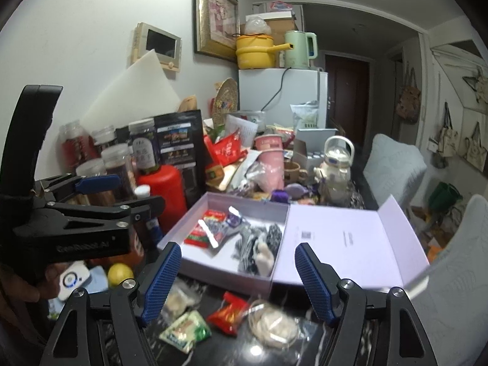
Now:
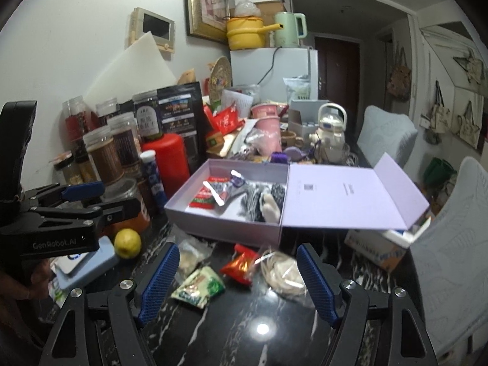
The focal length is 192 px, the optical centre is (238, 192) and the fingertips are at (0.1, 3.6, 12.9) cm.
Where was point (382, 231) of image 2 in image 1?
[377, 289]
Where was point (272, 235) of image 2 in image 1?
[263, 287]
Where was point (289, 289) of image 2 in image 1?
[273, 342]
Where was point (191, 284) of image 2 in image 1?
[179, 328]
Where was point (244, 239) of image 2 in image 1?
[234, 286]
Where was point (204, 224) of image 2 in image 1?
[196, 265]
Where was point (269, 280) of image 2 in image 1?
[255, 331]
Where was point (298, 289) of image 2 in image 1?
[281, 343]
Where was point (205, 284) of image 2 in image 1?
[193, 329]
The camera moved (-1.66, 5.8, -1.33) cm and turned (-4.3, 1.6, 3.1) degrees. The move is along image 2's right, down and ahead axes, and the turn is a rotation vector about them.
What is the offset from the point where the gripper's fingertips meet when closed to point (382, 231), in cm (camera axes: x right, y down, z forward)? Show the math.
In image 1: (377, 289)
Lens distortion: too large to triangulate
Depth by eye ≈ 23.8 cm
Right of the camera ≈ 23.0 cm
Down from the camera ≈ 6.2 cm
From the fingertips = (right, down, depth) − fingertips = (23.0, 6.2, 23.8) − (0.1, 3.6, 12.9) = (22.9, 2.6, 10.9) cm
Is that point where the fingertips would close? no
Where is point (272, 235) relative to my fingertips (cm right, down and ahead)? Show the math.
In image 1: (263, 287)
Lens distortion: too large to triangulate
Depth by eye ≈ 30.5 cm
Right of the camera ≈ 5.6 cm
Down from the camera ≈ 7.1 cm
From the fingertips = (right, down, depth) − fingertips = (5.6, 7.1, 30.5) − (0.1, 3.6, 12.9) = (5.5, 3.5, 17.6) cm
Is that point where the fingertips would close? no
